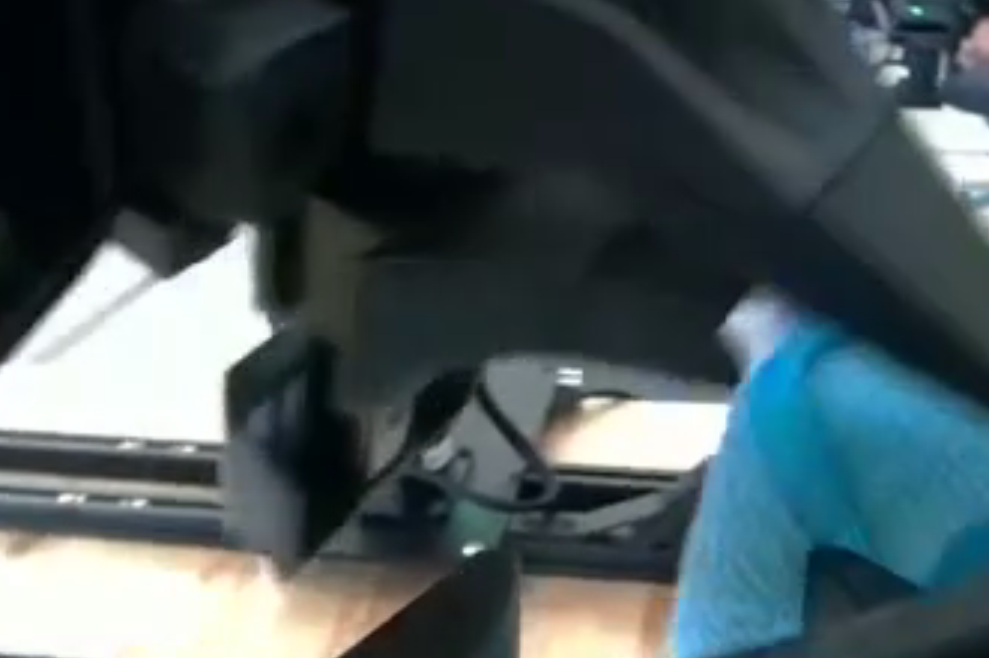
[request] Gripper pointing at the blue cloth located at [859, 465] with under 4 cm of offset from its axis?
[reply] yes
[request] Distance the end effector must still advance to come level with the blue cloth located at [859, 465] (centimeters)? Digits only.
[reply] 0.8
